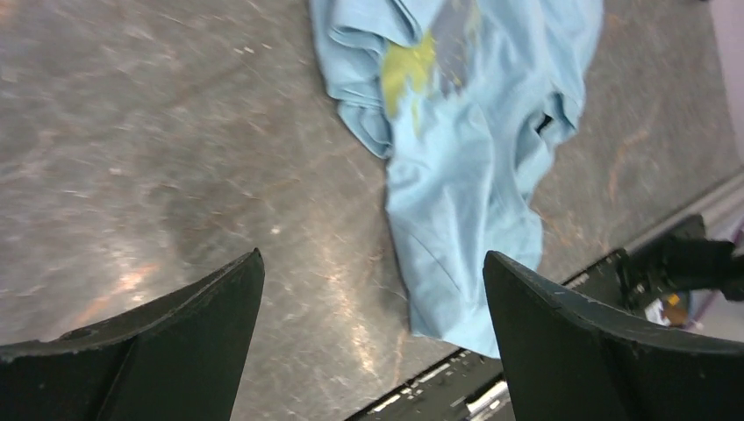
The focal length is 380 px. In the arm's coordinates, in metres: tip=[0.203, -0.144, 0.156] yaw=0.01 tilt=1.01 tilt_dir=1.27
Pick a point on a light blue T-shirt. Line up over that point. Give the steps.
Light blue T-shirt: pixel (453, 74)
Where the gripper would land: (289, 247)
Gap right in the picture ≈ 0.130 m
Gap up in the picture ≈ 0.144 m
Picture right, in the arm's axes = (cos(yaw), sin(yaw)) = (cos(0.01), sin(0.01)) = (1.000, 0.010)
Picture up, in the arm's axes = (-sin(yaw), cos(yaw)) = (-0.010, 1.000)
Move = gap right × picture right + gap up × picture up = 0.130 × (1.000, 0.010) + 0.144 × (-0.010, 1.000) = (0.129, 0.145) m
Goal = tip + move = (0.203, -0.144) + (0.129, 0.145) = (0.332, 0.001) m
Distance to move = √(0.129² + 0.145²) = 0.194 m
Lined up before the move (within 0.02 m)? 0.194 ≥ 0.02, so no
